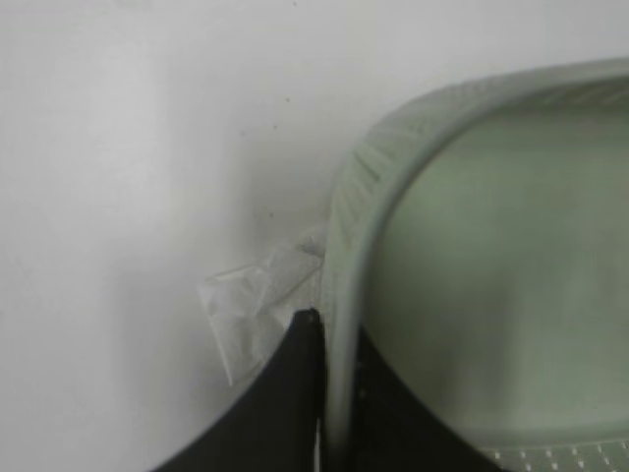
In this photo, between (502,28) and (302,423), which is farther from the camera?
(502,28)

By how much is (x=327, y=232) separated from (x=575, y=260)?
9.2cm

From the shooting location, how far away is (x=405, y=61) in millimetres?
193

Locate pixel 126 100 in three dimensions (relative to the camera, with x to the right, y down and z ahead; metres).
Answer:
(-0.070, -0.044, 0.177)

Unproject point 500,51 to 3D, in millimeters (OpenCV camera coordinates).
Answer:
(75, -70, 199)

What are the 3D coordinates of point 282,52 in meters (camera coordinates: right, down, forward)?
(-0.013, -0.065, 0.184)

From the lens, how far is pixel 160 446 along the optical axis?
0.20m

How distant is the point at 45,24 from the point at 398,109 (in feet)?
0.43

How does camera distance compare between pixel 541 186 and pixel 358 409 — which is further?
pixel 541 186

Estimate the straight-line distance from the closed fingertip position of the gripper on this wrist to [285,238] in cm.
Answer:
7.9

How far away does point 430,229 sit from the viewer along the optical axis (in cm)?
16.6

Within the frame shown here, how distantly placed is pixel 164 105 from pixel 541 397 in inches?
7.11

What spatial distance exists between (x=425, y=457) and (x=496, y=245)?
0.12m

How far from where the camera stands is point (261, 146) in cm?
18.8

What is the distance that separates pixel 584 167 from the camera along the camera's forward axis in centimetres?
17.0

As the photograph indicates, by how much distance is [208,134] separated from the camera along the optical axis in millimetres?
184

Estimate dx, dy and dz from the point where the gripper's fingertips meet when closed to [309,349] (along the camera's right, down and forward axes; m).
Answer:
(-0.004, -0.007, -0.024)

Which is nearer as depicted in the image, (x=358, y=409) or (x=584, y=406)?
(x=358, y=409)

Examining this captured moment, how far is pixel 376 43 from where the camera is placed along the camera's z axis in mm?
190

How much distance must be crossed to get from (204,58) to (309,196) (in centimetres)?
6.5

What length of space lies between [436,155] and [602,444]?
0.447 feet

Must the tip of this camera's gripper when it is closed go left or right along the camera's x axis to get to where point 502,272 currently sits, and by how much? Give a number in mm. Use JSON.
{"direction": "right", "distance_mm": 64}

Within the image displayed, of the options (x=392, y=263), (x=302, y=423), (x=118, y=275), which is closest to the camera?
(x=302, y=423)

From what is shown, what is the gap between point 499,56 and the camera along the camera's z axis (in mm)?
199

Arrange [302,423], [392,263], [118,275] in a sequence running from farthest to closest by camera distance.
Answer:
[118,275]
[392,263]
[302,423]

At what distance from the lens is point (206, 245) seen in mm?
190

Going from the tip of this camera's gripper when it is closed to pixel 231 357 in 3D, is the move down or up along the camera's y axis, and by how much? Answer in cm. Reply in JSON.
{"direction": "down", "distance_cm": 2.1}
